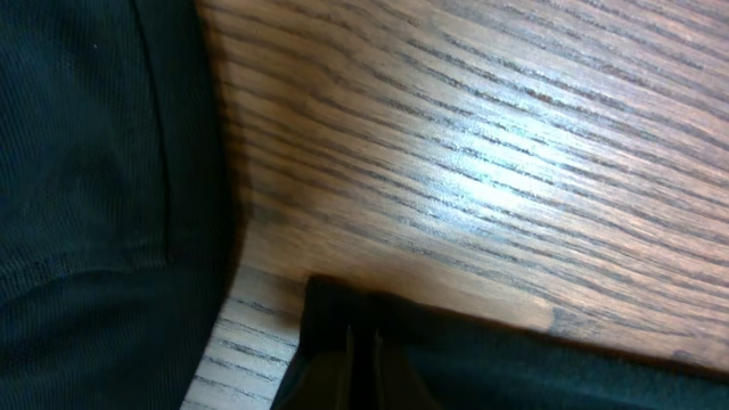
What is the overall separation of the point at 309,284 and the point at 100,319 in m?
0.052

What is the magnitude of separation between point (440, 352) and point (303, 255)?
0.147ft

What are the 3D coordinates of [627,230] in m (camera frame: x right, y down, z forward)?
(0.067, 0.006, 0.094)

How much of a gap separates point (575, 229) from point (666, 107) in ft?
0.117

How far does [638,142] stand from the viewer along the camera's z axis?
0.293ft

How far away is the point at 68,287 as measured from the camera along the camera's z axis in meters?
0.088

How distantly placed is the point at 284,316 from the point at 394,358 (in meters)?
0.039

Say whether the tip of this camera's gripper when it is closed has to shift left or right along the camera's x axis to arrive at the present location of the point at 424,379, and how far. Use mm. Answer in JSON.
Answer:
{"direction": "right", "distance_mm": 17}

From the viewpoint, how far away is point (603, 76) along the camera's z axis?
87 mm

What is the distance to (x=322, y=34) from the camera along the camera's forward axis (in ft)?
0.280

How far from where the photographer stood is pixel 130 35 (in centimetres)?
7.9

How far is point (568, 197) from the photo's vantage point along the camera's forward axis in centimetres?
9.2

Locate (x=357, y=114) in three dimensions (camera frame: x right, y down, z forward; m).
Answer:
(-0.002, -0.022, 0.089)

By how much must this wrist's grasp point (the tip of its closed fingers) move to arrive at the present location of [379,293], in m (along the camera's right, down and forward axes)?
(0.005, -0.011, 0.002)

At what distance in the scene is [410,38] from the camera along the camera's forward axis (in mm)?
86

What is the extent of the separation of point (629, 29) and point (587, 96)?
0.056 ft

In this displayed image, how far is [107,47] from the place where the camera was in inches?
3.10

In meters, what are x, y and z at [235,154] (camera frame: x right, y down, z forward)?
(-0.032, -0.013, 0.090)

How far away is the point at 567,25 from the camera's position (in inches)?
3.33

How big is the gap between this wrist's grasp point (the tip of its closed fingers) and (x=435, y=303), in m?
0.021

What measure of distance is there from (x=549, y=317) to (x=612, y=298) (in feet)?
0.056
